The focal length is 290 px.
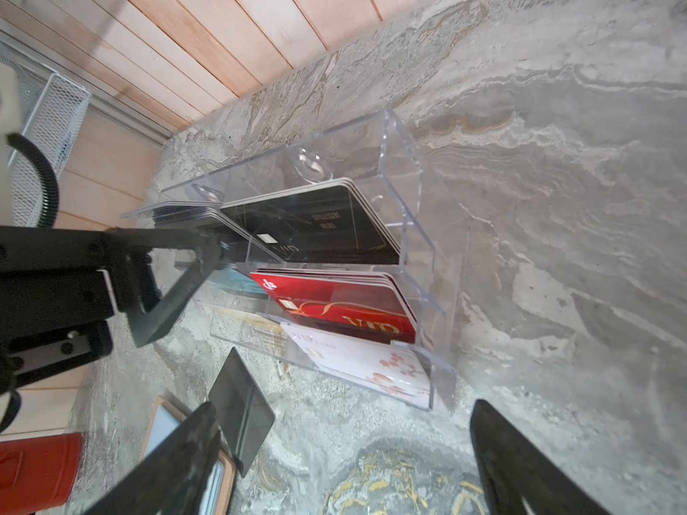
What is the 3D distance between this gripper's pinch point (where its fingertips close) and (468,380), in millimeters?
85

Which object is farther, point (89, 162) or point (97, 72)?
point (89, 162)

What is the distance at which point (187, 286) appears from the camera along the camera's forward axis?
0.501ft

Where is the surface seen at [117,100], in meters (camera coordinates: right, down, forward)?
(-0.455, -0.296, 0.573)

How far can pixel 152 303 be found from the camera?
0.552 feet

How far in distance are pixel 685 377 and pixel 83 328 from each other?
27.2 cm

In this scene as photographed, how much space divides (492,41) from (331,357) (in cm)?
21.8

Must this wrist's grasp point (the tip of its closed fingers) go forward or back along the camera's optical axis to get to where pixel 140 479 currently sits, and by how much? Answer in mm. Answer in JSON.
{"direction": "back", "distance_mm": 33}

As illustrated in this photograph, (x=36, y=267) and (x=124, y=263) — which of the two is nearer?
(x=36, y=267)

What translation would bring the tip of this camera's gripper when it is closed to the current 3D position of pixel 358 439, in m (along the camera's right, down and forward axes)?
(0.010, 0.054, 0.081)

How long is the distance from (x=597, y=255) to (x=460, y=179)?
0.079 meters

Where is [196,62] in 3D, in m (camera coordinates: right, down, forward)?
(-0.220, -0.275, 0.428)

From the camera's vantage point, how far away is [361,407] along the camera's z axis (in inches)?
7.11

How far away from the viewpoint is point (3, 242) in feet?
0.416

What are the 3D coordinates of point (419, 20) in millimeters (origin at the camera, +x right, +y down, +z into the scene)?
(63, -184, 236)

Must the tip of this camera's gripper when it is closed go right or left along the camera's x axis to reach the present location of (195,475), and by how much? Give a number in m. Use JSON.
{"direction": "left", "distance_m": 0.038}

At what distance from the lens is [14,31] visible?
45.4cm

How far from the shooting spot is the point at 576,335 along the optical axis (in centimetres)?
12.7

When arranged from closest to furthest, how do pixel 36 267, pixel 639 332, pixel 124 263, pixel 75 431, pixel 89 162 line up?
pixel 639 332, pixel 36 267, pixel 124 263, pixel 75 431, pixel 89 162

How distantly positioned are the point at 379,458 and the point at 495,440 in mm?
104

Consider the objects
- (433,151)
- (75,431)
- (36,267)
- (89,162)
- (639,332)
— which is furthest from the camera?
(89,162)

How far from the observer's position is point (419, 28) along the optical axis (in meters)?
0.234

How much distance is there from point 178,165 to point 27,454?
45.3cm

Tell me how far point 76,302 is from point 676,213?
0.926 ft

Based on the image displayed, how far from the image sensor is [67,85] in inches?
17.53

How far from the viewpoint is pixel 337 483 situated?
7.00 inches
